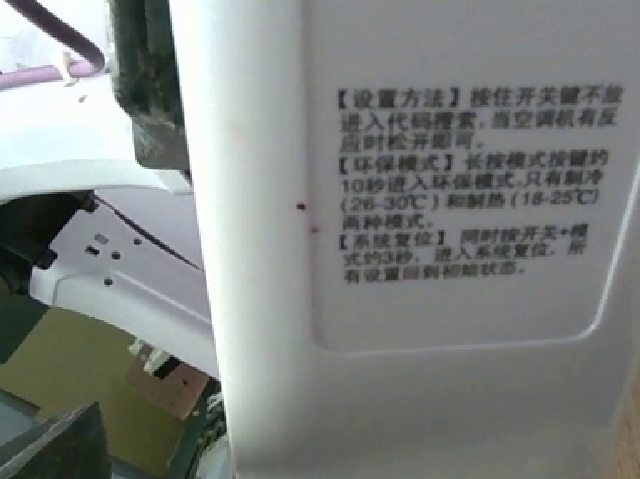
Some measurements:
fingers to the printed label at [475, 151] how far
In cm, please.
Measured from the fingertips, the printed label at [475, 151] is 5 cm away.
